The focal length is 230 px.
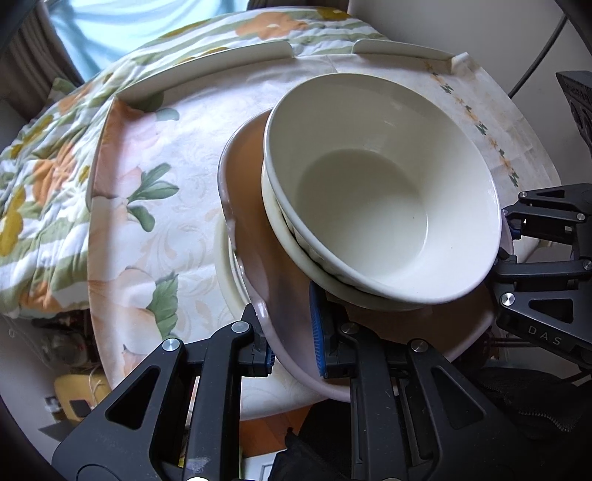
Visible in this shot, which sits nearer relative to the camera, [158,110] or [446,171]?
[446,171]

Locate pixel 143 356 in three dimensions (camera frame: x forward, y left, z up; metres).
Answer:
(0.138, 0.132, -0.111)

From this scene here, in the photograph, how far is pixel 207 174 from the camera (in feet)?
0.660

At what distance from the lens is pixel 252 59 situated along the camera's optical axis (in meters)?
0.253

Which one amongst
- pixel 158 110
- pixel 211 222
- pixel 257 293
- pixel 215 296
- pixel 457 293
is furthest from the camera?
pixel 158 110

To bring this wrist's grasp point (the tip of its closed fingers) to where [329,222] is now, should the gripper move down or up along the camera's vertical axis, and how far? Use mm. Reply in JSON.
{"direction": "up", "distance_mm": 37}

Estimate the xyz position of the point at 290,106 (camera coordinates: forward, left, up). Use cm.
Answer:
(8.8, 0.3, 5.2)

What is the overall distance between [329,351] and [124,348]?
189mm

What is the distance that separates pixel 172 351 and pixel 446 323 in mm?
127

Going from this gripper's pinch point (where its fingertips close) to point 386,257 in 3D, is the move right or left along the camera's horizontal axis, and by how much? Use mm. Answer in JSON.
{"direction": "right", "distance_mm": 45}

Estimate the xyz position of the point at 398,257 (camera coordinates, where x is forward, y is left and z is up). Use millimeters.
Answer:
(109, -52, -16)

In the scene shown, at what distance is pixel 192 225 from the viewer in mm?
183

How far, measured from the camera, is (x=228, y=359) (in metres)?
0.062

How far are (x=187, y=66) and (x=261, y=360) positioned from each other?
33.8 centimetres

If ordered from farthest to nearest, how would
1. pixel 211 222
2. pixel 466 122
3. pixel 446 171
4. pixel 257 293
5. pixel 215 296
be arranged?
1. pixel 466 122
2. pixel 211 222
3. pixel 215 296
4. pixel 446 171
5. pixel 257 293

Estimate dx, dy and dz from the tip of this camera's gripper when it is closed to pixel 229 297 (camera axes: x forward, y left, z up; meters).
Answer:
(0.007, 0.043, -0.011)

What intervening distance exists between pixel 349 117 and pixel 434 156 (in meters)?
0.054

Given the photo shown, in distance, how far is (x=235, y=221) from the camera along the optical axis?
88mm

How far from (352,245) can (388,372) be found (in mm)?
65

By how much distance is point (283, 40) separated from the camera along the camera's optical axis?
2.018ft

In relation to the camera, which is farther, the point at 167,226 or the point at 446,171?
the point at 167,226

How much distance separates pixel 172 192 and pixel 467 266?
9.01 inches

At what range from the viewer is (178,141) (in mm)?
215

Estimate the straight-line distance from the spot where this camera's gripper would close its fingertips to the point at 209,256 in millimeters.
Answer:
84

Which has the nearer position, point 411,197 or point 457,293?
point 457,293

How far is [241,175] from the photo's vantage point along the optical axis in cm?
9.7

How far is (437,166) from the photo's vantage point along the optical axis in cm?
11.0
